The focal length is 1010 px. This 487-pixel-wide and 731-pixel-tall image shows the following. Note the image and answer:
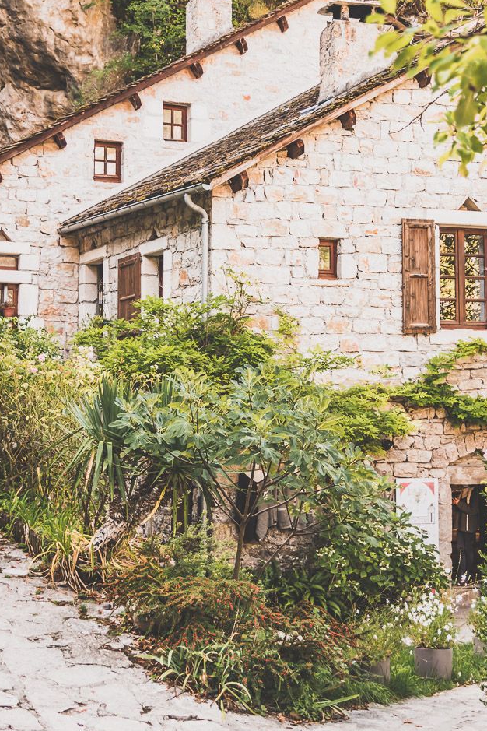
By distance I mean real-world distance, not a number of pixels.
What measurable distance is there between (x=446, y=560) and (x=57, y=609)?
5.82 metres

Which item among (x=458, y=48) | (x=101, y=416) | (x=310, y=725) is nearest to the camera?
(x=458, y=48)

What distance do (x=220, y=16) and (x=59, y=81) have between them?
4.28 m

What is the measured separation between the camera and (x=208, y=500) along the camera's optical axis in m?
8.01

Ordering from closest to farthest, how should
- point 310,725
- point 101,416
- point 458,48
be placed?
point 458,48 → point 310,725 → point 101,416

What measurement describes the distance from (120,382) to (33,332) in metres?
4.12

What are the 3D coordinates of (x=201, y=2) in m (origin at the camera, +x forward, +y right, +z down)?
(18.38, -0.79, -6.69)

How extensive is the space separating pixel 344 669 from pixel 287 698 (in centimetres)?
65

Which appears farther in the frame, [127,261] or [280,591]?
[127,261]

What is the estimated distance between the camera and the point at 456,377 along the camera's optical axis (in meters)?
12.5

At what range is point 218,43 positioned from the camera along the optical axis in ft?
55.5

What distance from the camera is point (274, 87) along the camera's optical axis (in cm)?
1757

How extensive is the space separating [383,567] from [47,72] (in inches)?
597

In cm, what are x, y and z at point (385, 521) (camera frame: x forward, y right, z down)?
(883, 123, 135)

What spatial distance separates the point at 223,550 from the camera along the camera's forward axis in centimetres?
835

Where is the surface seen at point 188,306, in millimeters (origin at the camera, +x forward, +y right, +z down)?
(11596, -626, -678)

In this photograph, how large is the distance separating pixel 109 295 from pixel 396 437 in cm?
506

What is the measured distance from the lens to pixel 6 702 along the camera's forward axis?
6.09 m

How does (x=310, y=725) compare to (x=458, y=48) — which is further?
(x=310, y=725)

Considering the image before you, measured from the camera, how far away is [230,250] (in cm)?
1154

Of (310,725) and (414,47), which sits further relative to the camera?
(310,725)

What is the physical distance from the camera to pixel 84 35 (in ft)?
69.3

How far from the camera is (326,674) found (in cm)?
747
